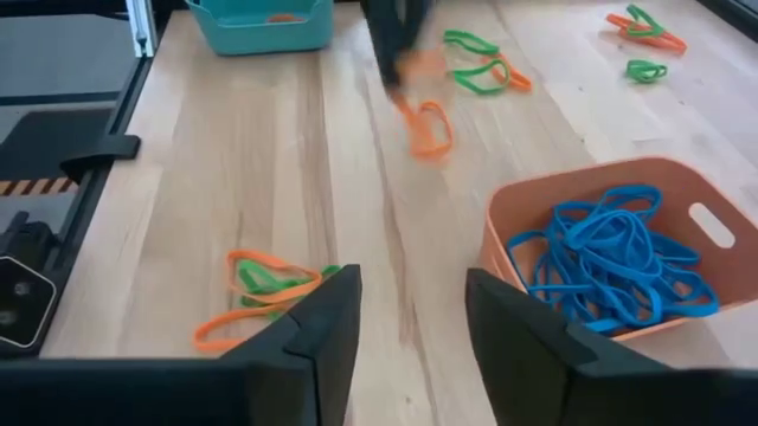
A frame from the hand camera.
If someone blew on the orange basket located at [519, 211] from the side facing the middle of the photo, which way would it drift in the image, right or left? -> right
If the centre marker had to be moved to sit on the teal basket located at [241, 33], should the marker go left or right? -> left
